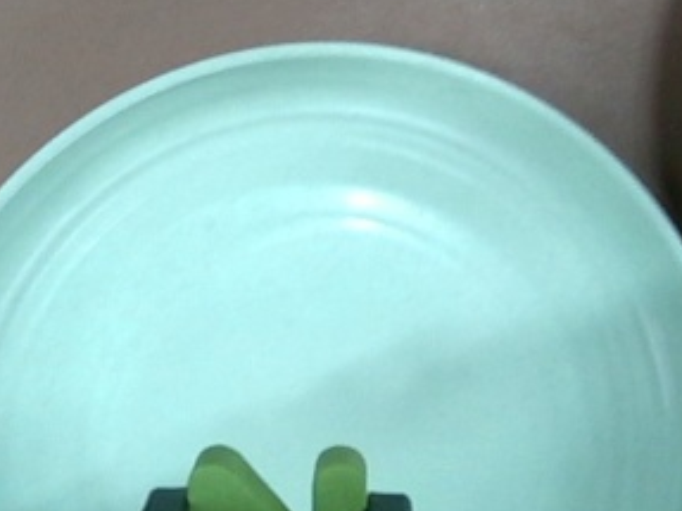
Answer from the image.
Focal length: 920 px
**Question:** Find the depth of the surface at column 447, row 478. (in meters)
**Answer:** ~0.236 meters

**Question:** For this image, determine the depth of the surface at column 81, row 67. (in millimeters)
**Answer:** ~227 millimeters

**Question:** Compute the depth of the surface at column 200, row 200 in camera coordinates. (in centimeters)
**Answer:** ~22.3 centimeters

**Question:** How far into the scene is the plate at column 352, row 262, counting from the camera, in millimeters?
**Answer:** ~232 millimeters

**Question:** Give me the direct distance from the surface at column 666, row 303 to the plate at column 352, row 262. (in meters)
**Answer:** ~0.078 meters

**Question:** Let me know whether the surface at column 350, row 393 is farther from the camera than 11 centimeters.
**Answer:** yes

